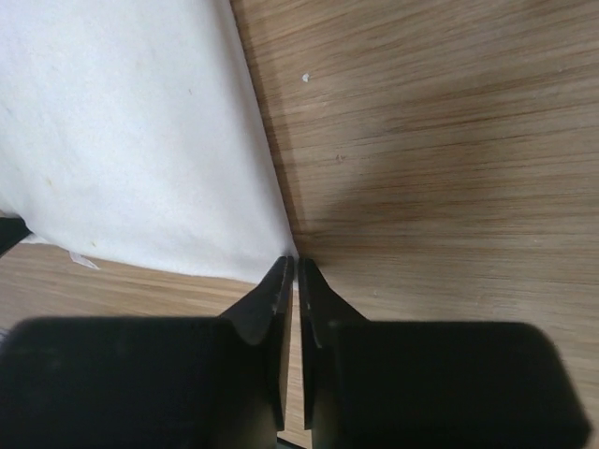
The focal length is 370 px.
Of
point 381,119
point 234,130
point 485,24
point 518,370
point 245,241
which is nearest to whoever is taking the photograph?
point 518,370

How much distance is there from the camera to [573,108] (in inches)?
3.34

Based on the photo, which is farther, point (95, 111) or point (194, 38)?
point (95, 111)

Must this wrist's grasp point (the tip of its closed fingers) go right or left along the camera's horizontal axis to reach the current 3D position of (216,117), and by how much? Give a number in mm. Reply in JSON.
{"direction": "left", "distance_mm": 28}

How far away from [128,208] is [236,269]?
68mm

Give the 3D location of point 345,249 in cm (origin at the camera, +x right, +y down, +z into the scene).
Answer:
(1.7, 1.0, 14.0)

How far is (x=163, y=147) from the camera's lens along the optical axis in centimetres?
15.4

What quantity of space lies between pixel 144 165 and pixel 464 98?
13.4 cm

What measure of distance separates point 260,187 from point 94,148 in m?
0.10

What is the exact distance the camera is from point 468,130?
3.87 inches

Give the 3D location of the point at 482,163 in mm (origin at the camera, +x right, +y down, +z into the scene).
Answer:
(50, -17, 101)

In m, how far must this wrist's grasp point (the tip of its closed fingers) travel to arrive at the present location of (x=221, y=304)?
0.07

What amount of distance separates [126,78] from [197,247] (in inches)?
3.10

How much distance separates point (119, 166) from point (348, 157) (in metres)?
0.12

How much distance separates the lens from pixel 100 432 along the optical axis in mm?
29

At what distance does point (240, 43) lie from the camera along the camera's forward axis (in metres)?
0.12

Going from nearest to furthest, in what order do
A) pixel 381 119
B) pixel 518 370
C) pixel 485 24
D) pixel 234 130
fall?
pixel 518 370
pixel 485 24
pixel 381 119
pixel 234 130

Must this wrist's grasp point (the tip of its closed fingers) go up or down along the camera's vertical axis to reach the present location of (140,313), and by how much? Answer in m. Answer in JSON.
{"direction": "down", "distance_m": 0.047}

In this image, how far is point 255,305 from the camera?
9.4 cm

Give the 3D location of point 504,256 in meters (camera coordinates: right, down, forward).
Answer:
(0.062, 0.010, 0.111)

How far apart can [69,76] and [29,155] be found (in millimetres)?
80

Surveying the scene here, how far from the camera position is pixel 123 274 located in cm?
24.8

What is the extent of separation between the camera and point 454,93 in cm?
9.6

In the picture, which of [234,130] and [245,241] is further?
[245,241]

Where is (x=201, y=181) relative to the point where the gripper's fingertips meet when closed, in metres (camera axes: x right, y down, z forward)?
(-0.039, -0.036, 0.003)

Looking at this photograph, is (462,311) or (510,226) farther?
(462,311)

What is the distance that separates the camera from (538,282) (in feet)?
0.36
